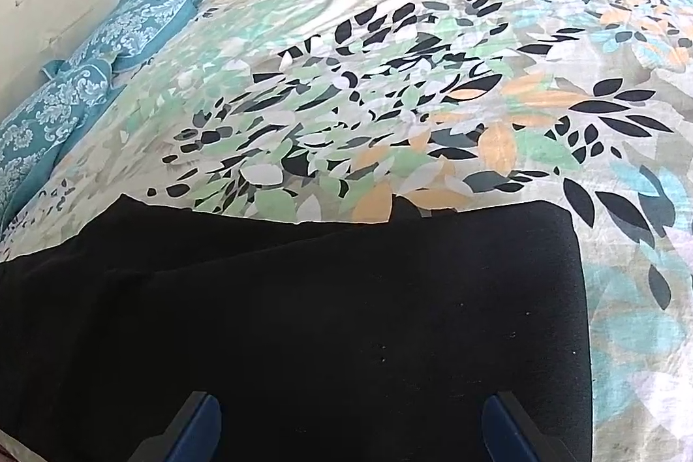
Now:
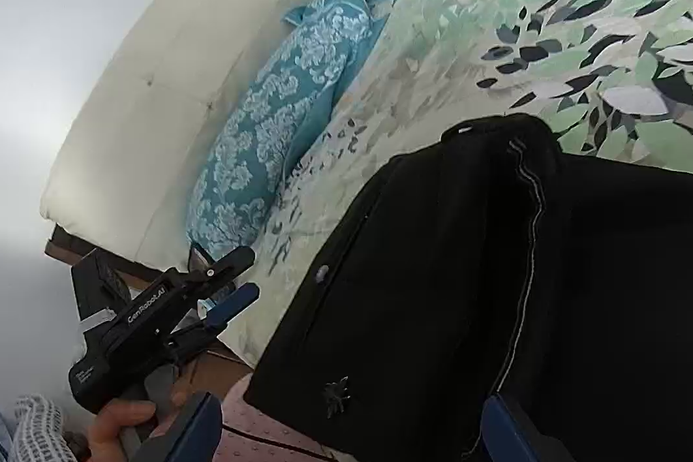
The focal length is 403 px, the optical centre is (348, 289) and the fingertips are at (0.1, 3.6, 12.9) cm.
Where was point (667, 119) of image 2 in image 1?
[279, 187]
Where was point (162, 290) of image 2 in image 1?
out of view
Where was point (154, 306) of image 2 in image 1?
out of view
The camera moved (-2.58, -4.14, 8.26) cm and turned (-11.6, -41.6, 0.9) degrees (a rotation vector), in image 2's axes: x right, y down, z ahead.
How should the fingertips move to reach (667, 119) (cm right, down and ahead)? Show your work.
Match in image 1: (279, 187)
Lens distortion: too large to triangulate
Depth ~ 15.2 cm
Right of the camera ~ 17.4 cm
Down from the camera ~ -9.3 cm
From the fingertips = (right, down, depth) - fingertips = (17.4, -9.3, 15.2) - (0.1, 3.6, 12.9) = (17.3, -12.9, 2.3) cm
Would the fingertips close on that exact spot? no
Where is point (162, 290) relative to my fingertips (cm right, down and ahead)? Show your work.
Match in image 1: out of view, so can't triangulate
Depth ~ 25.6 cm
Right of the camera ~ -12.8 cm
Down from the camera ~ 0.0 cm
From the fingertips = (right, down, depth) - fingertips = (-12.8, 0.0, 25.6) - (0.1, 3.6, 12.9) = (-12.9, -3.6, 12.7) cm
Would the fingertips close on that exact spot? no
